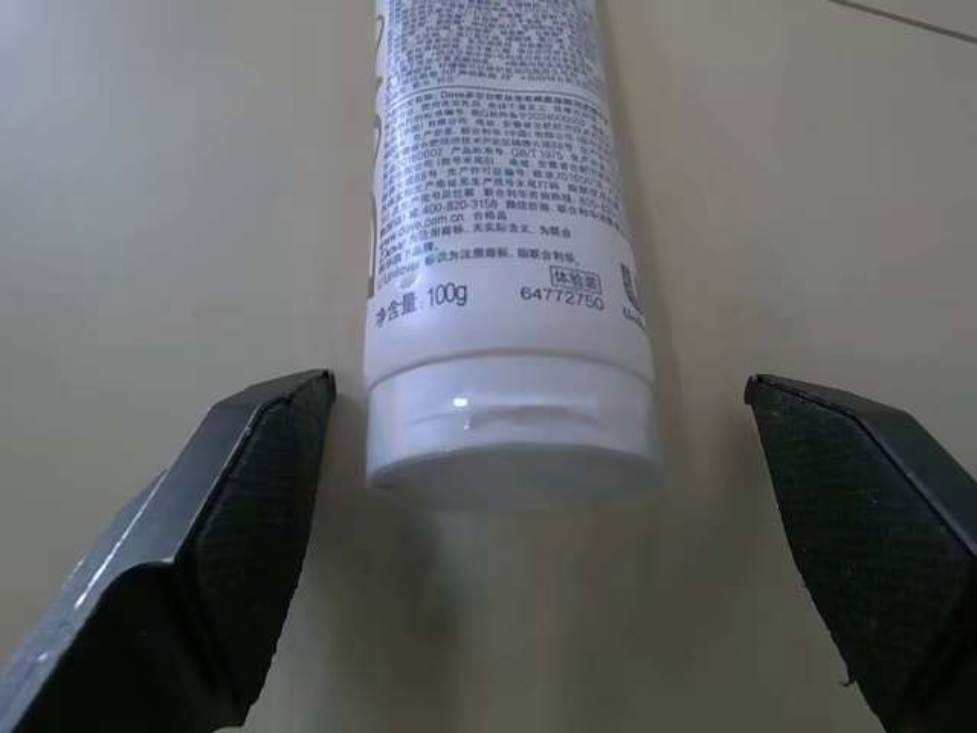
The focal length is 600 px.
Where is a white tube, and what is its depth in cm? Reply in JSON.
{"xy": [510, 374], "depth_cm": 8.0}
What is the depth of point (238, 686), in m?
0.06
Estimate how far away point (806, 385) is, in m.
0.09
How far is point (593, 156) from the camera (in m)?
0.11
